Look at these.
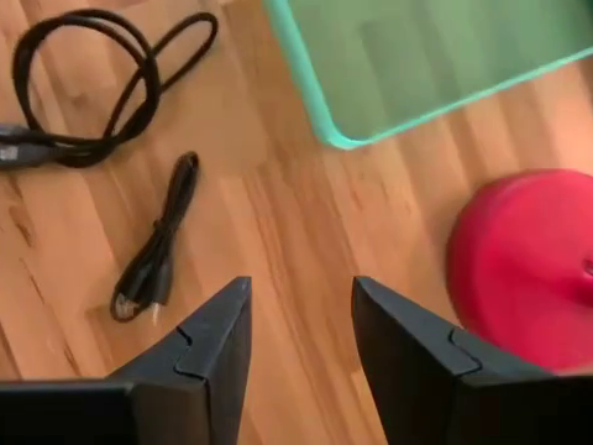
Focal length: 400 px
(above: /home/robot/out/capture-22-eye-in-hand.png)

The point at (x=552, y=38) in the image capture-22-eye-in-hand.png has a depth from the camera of 32.7cm.
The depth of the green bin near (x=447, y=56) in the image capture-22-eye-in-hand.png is 31.6cm.
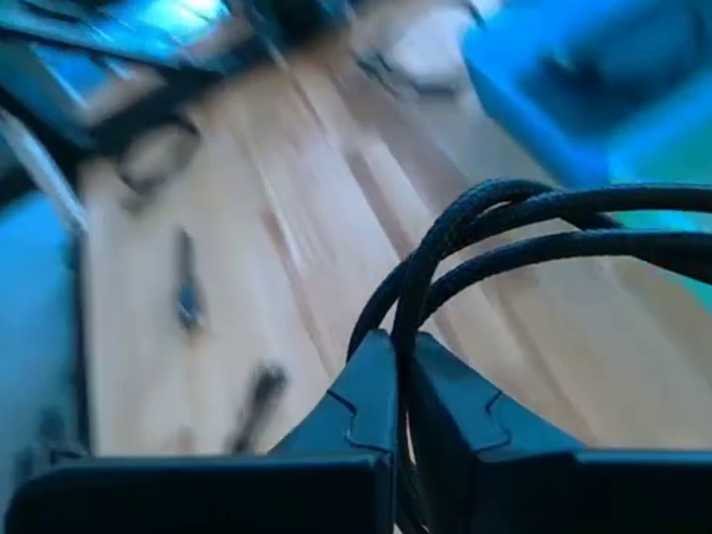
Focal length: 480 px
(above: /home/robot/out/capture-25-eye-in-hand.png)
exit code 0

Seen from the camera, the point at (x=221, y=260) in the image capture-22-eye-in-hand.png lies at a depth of 29.2cm.
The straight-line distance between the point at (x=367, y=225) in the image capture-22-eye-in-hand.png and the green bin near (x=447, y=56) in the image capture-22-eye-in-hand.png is 14.5cm.
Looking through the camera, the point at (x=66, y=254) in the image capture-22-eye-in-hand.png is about 27.6cm away.
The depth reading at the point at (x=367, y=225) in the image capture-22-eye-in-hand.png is 30.9cm.
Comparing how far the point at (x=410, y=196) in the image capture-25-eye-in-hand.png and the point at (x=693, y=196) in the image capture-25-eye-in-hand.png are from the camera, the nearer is the point at (x=693, y=196) in the image capture-25-eye-in-hand.png.
